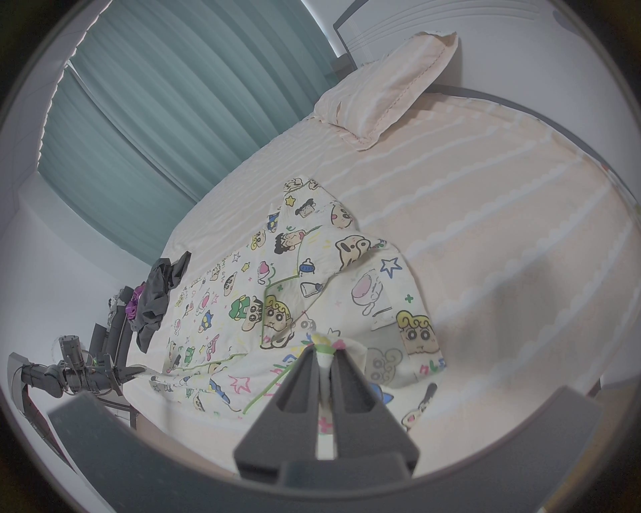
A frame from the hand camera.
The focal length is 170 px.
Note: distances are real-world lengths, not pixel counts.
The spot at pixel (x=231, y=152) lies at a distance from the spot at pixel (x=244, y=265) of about 140cm.
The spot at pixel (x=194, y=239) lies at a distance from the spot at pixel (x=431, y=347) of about 86cm.
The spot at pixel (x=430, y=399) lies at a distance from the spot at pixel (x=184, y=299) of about 58cm.
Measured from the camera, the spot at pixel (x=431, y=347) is 13cm away.
